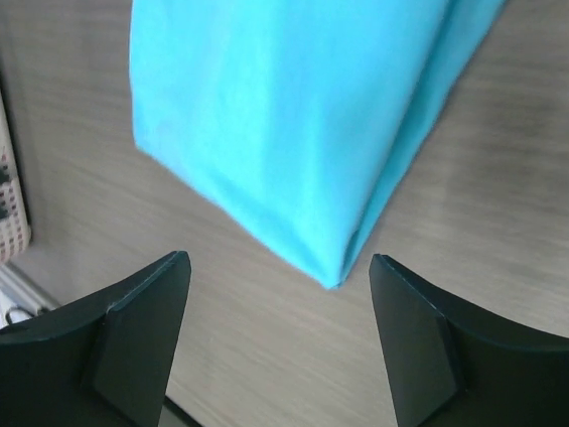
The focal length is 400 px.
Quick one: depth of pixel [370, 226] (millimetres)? The depth is 214 mm.
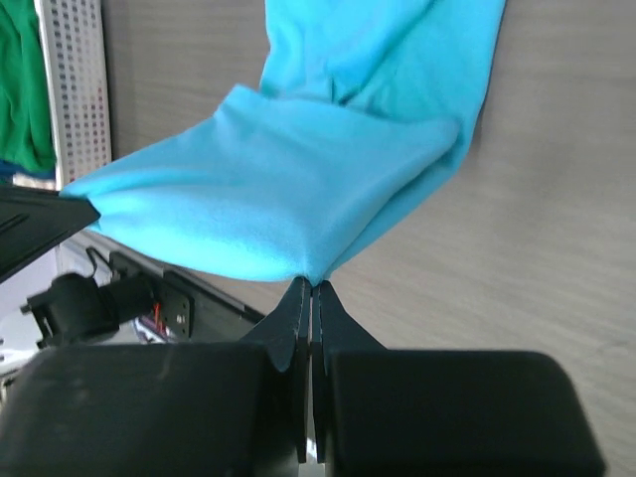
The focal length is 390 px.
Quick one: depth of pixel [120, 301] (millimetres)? The depth is 521 mm.
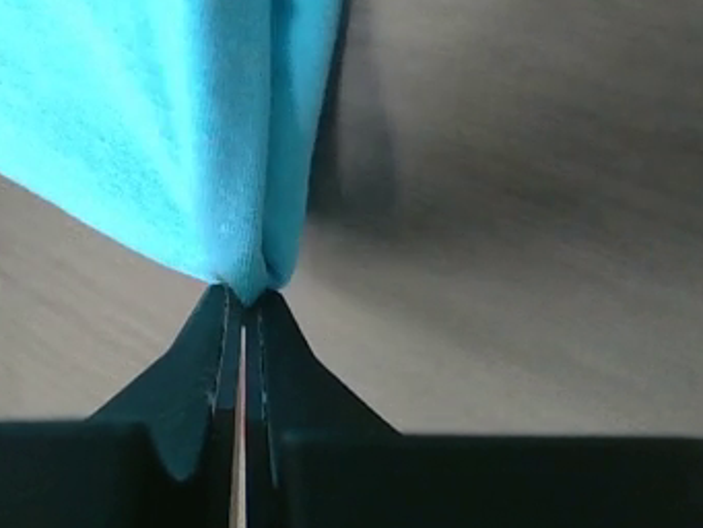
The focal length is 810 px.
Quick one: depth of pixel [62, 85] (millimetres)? The depth is 156 mm.
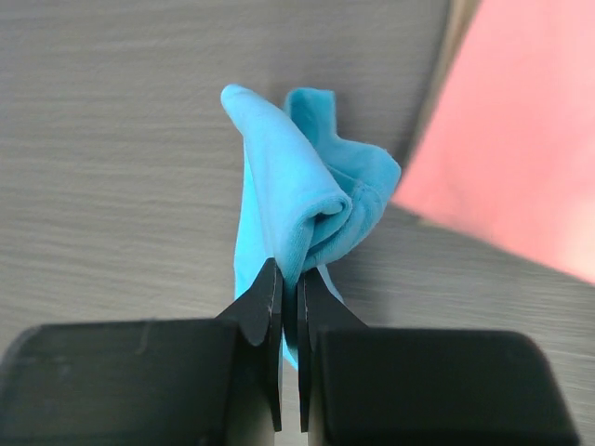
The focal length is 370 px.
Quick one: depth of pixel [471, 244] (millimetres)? The depth is 308 mm.
